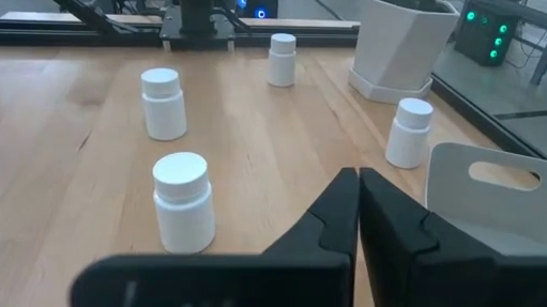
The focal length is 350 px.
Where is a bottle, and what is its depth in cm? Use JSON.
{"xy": [183, 189], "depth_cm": 23.4}
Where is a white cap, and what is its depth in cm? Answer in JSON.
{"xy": [414, 110], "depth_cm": 36.1}
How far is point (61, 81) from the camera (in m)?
0.462
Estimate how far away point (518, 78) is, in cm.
324.1
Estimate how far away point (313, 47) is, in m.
0.691
